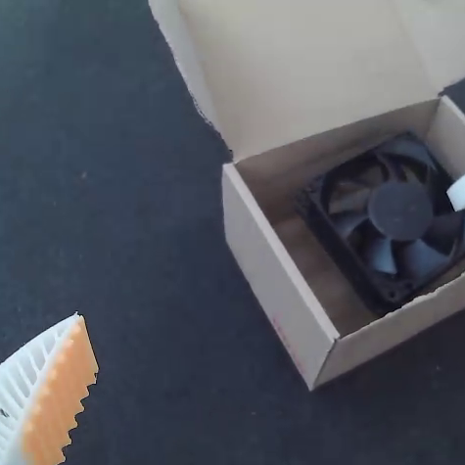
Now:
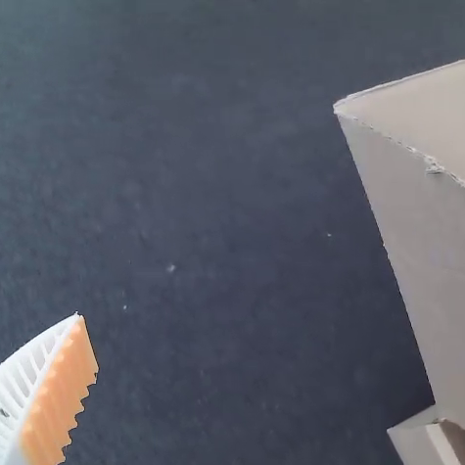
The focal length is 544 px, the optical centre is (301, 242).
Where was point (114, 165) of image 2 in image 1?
[44, 122]
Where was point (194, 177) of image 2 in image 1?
[98, 121]
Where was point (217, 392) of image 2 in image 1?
[115, 247]
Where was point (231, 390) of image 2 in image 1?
[124, 244]
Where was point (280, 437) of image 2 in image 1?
[161, 272]
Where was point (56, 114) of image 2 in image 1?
[3, 98]
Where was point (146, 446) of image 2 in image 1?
[63, 293]
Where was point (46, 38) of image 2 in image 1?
out of view
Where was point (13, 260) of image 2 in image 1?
out of view
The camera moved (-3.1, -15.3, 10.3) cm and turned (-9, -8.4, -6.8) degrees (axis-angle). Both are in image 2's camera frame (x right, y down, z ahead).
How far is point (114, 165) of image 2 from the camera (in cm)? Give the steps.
Same point in image 1: (44, 122)
Lens distortion: too large to triangulate
Depth by eye ~ 33.6 cm
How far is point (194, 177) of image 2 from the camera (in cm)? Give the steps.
Same point in image 1: (98, 121)
Lens distortion: too large to triangulate
Depth by eye ~ 33.5 cm
